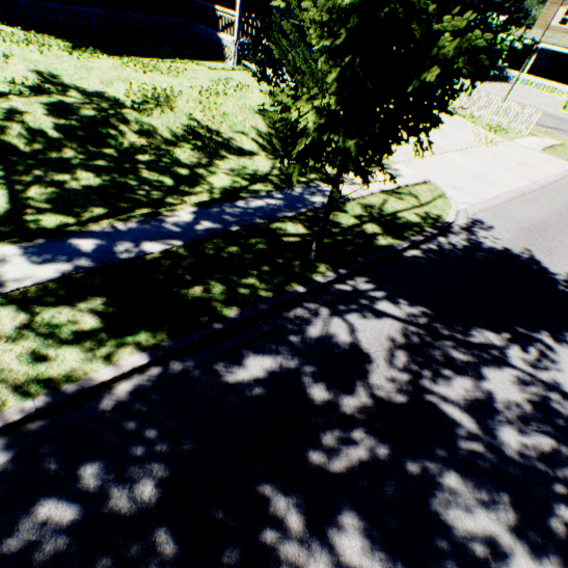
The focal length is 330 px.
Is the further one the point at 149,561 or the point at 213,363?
the point at 213,363

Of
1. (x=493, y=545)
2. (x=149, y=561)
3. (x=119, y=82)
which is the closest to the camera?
(x=149, y=561)

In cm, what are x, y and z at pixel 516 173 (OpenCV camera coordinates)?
(927, -439, 1403)

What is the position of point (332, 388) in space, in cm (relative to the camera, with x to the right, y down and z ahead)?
(68, 150, 474)

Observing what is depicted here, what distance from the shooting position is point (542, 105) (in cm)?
3131

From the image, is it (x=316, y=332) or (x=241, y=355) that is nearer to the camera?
(x=241, y=355)

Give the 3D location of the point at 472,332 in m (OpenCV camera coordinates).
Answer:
(3.45, 0.90, 6.28)

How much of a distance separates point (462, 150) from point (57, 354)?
17117 millimetres

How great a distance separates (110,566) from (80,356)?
235 centimetres

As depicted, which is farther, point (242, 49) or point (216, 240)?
point (242, 49)

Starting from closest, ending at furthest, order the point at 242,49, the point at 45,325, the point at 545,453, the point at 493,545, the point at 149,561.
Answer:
the point at 149,561 < the point at 493,545 < the point at 45,325 < the point at 545,453 < the point at 242,49

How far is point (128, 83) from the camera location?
1107cm

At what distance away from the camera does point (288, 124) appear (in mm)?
4935

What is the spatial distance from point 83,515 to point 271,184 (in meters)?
8.10

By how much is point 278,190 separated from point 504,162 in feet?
38.2

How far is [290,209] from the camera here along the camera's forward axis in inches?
322

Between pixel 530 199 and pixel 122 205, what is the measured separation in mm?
13124

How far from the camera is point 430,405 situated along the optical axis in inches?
192

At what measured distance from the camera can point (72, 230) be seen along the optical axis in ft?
19.6

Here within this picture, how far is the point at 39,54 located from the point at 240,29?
887 cm

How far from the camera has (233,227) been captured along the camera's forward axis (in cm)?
709

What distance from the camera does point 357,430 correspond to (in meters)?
4.34

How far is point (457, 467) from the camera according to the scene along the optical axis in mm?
4247
